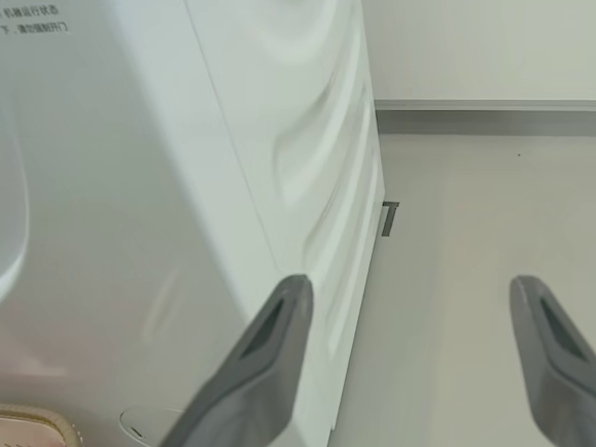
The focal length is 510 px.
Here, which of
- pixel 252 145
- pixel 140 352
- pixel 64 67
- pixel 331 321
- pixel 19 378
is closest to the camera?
pixel 64 67

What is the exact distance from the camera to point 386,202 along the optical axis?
2.676 feet

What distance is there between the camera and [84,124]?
0.25 meters

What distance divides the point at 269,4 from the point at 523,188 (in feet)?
1.86

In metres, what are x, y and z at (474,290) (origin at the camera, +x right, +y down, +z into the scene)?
(0.226, 0.086, 0.635)

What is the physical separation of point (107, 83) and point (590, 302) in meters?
0.58

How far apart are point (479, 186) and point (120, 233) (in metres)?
0.64

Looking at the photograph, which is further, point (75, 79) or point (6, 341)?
point (6, 341)

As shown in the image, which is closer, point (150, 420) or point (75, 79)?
point (75, 79)

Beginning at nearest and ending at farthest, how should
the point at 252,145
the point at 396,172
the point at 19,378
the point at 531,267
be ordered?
the point at 252,145 < the point at 19,378 < the point at 531,267 < the point at 396,172

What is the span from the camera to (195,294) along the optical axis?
1.032 feet

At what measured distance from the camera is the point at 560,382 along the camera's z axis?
0.251ft

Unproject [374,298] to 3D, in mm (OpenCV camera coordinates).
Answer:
(96, 97, 659)

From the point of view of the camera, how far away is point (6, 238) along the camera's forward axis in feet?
1.14

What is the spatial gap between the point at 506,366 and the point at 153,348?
0.38 metres

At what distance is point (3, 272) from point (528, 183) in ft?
2.33

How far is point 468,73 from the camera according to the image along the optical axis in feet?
2.71

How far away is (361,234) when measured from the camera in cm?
65.0

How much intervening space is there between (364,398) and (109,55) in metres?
0.43

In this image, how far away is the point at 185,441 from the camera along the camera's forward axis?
71 millimetres

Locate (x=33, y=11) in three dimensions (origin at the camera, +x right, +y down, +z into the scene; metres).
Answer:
(-0.101, -0.081, 0.222)

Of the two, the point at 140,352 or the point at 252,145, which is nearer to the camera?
the point at 252,145

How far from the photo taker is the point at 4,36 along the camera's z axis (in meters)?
0.23
